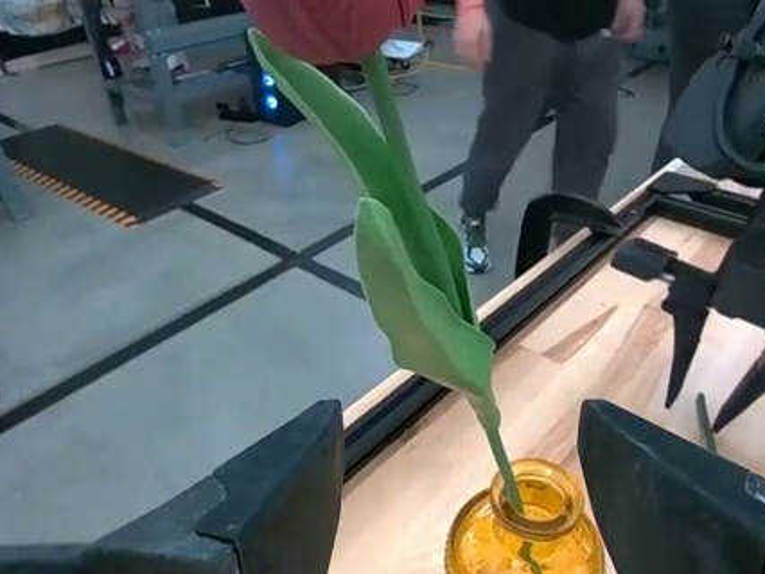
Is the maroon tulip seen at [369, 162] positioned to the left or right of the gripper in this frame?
Left
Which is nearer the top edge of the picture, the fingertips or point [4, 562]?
The fingertips
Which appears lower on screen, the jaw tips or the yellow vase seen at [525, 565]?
The yellow vase seen at [525, 565]
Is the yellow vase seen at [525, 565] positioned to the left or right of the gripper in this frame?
Right
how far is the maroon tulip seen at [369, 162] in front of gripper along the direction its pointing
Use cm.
2.8 cm
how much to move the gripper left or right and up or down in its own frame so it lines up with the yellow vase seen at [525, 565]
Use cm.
Right by 3.3 cm, down by 10.2 cm
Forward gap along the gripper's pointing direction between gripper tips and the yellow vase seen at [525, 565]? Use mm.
77 mm
